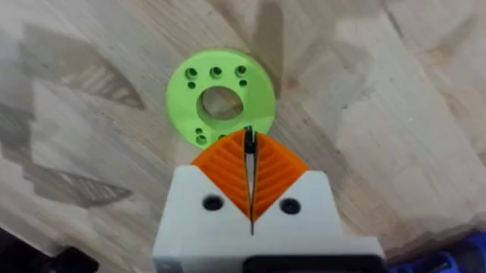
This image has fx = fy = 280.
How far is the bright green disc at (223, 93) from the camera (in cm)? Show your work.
Physical size ≈ 8.6 cm
Endpoints: (167, 108), (271, 82)
Size in pixels = √((271 - 167)² + (108 - 82)²) = 107 px
Depth = focal length × physical size / size in pixels = 280 × 8.6 / 107 = 22.5 cm
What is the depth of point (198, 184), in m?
0.151
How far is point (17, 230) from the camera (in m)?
0.327
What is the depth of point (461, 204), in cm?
28.7
